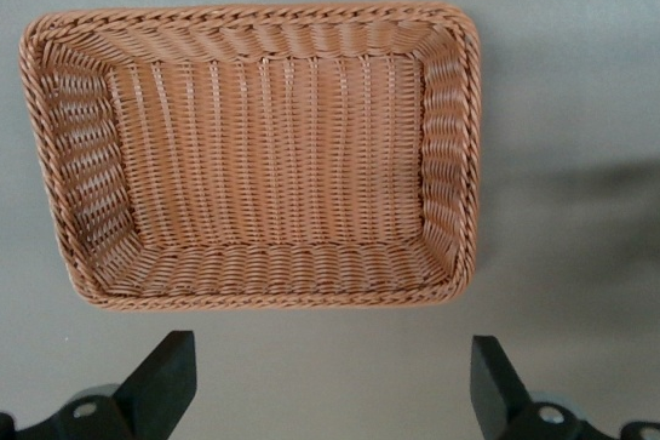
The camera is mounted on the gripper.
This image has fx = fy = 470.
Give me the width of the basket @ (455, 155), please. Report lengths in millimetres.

roughly 243mm

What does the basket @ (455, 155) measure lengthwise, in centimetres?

roughly 34.4cm

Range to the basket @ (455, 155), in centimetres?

roughly 38.3cm

